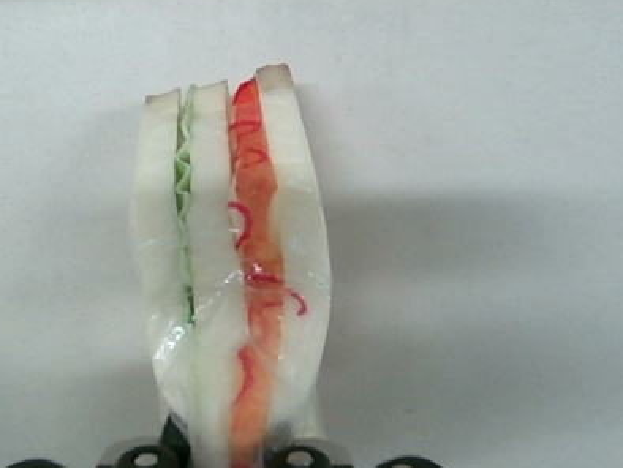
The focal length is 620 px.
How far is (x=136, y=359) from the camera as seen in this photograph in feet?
0.782

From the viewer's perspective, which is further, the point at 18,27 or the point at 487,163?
the point at 487,163

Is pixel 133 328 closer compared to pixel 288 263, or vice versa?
pixel 288 263

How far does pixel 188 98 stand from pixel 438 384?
0.155 meters

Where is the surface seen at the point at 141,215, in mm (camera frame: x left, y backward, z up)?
(41, -147, 4)

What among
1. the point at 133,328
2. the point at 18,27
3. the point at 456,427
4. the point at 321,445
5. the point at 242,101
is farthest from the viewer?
the point at 456,427

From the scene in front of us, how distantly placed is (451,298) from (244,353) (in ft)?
0.445

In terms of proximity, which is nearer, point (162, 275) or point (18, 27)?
point (162, 275)

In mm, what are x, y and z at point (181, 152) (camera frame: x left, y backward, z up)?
(34, -156, 21)

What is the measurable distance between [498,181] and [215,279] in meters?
0.141

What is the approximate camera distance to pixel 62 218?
224 mm

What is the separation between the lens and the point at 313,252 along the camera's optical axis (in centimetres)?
14.2

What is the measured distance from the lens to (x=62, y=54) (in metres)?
0.212

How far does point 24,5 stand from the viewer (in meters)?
0.207

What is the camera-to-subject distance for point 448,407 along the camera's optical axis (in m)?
0.256

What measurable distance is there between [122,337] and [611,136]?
0.204 m

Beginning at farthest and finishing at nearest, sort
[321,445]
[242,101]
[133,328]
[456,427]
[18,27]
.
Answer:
1. [456,427]
2. [133,328]
3. [18,27]
4. [242,101]
5. [321,445]

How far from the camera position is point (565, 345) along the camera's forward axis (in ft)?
0.841

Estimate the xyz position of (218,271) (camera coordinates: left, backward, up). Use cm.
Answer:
(2.1, -13.9, -0.8)

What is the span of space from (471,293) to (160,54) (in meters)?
0.150

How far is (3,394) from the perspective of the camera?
0.771 ft

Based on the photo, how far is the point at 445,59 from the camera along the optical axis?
228 mm

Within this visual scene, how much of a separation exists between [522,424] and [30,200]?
0.709ft
